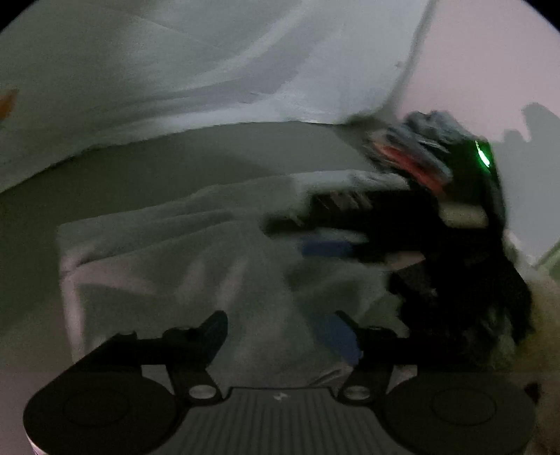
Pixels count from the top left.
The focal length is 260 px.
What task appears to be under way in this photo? A robot appears to be handling a garment on a flat surface, possibly in order to fold or flatten it.
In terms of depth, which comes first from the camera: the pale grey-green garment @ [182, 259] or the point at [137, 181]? The pale grey-green garment @ [182, 259].
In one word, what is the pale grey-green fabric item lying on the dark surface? Garment
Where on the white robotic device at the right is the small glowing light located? The device at the right is predominantly black rather than white, and the small glowing light is near its top.
